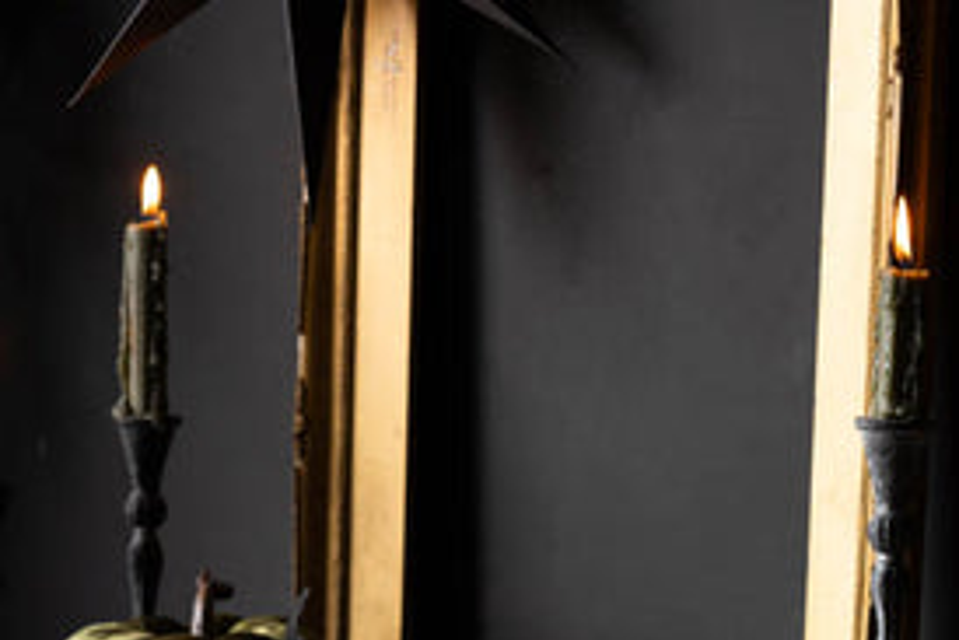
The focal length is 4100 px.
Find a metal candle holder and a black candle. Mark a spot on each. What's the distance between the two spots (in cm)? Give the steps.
Metal candle holder: pixel (887, 610), depth: about 219.4 cm
Black candle: pixel (145, 309), depth: about 246.6 cm
Gap across the image: about 46.7 cm
Depth gap = 246.6 - 219.4 = 27.2 cm
Straight-line distance = sqrt(gap across the image^2 + depth gap^2) = sqrt(46.7^2 + 27.2^2) = 54.0 cm
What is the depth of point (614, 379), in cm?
240.5
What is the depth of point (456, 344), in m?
2.482
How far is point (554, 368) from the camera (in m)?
2.435
